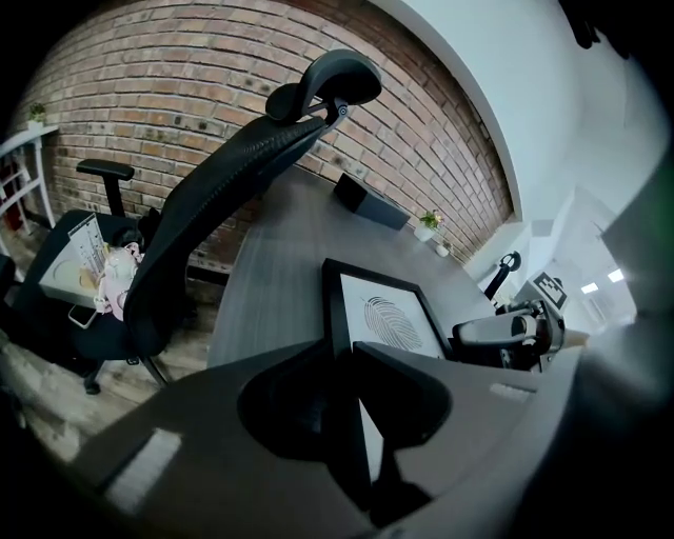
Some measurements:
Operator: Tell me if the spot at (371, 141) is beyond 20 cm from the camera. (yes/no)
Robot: yes
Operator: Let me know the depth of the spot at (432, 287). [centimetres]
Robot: 31.8 cm.
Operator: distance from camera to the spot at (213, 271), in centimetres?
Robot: That's 71.2 cm.
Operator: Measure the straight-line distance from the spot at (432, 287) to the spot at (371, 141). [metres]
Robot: 0.556 m
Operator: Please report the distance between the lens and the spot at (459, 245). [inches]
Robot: 42.8 in, roughly.
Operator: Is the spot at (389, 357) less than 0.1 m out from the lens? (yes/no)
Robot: yes
